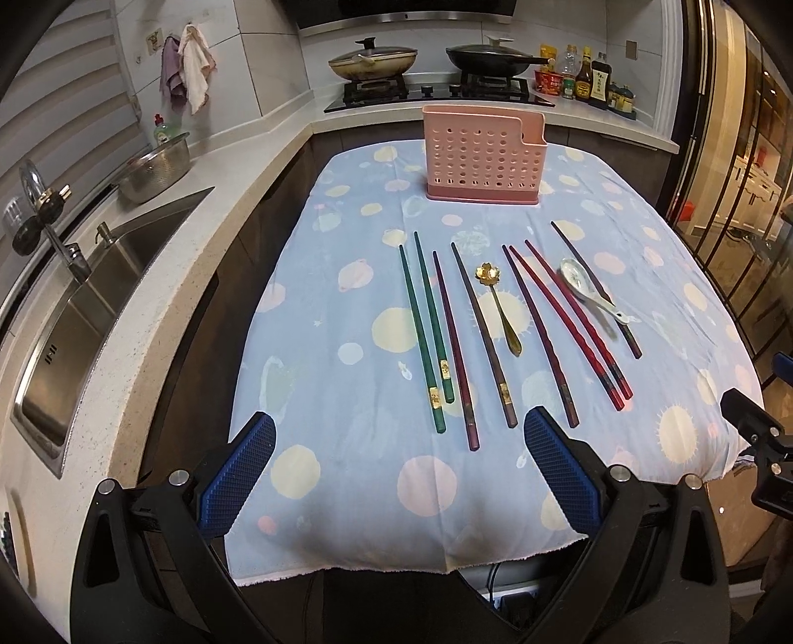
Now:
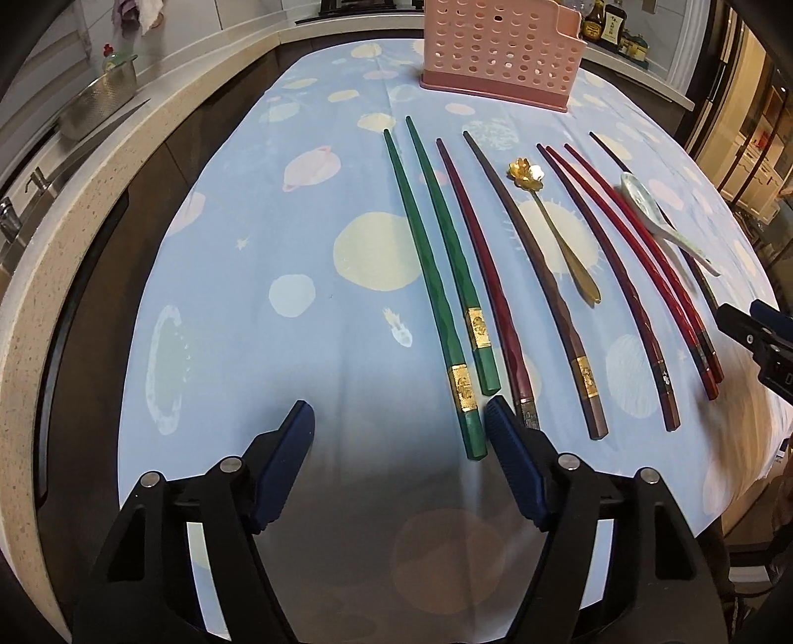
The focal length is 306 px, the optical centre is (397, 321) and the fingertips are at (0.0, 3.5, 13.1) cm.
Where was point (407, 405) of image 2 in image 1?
[408, 405]
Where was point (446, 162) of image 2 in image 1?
[437, 270]
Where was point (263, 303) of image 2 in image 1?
[335, 357]
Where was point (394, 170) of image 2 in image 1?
[405, 278]
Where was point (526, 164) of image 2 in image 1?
[488, 267]
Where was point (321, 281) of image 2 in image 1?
[366, 347]
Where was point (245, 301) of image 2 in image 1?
[324, 356]
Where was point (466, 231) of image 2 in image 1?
[444, 316]
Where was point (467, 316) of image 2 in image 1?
[440, 363]
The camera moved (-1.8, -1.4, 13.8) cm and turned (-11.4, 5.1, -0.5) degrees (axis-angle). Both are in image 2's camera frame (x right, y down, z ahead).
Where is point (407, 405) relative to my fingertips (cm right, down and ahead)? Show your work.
Same point in image 1: (408, 405)
Lens distortion: small
Corrected for the turn = (408, 405) rotated by (11.4, -5.1, 0.5) degrees = (380, 342)
Disparity in y = 342 - 405 = -63 px
Pixels from centre = 342 - 321 = 21 px
Depth = (focal length × move down - pixels from centre × move ahead) / disparity = (306 × (-1.4) - 21 × 13.8) / (-63) = (-428.4 - 289.8) / (-63) = -718.2 / (-63) = 11.4 cm
Right of the camera = (x - centre x) × depth / focal length = (407 - 397) × 11.4 / 306 = 0.4 cm
Down from the camera = (y - centre y) × depth / focal length = (405 - 321) × 11.4 / 306 = 3.1 cm
Offset = (right, down, depth) - fingertips = (0.4, 3.1, 11.4) - (0.0, 3.5, 13.1) = (0.4, -0.4, -1.7) cm
Between the fingers? yes
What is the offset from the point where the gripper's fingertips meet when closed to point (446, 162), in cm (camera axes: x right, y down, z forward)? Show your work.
Same point in image 1: (437, 270)
Lens distortion: too large to triangulate
Estimated depth ≈ 19.3 cm
Right of the camera ≈ 3.4 cm
Down from the camera ≈ -11.2 cm
Offset = (right, down, depth) - fingertips = (3.4, -11.2, 19.3) - (0.0, 3.5, 13.1) = (3.4, -14.7, 6.2) cm
Between the fingers? no
